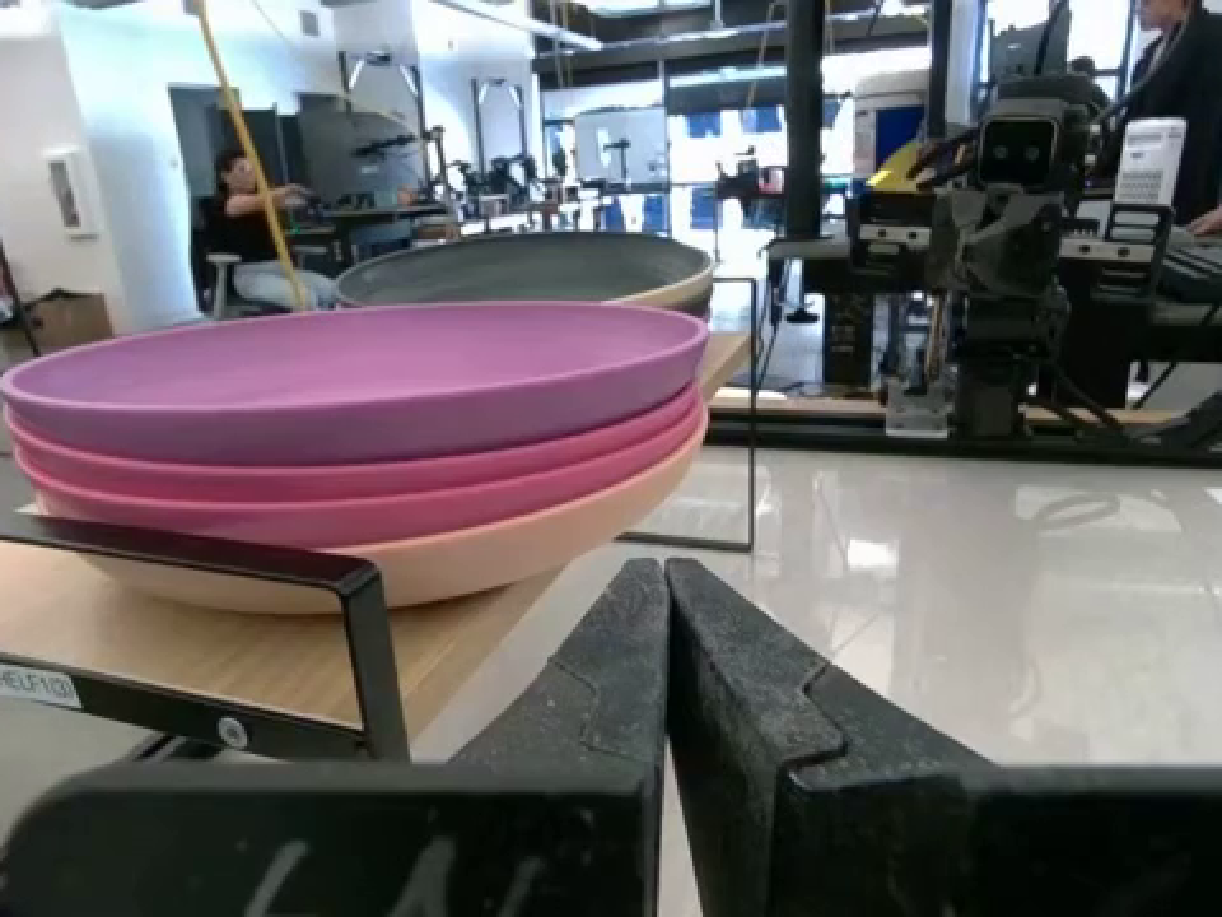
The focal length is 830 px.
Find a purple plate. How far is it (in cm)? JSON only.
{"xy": [192, 385], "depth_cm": 27.9}
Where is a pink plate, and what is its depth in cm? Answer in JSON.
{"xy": [113, 475], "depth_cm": 16.8}
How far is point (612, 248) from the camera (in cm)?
49.1
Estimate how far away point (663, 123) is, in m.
4.44
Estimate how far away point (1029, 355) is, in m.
0.68
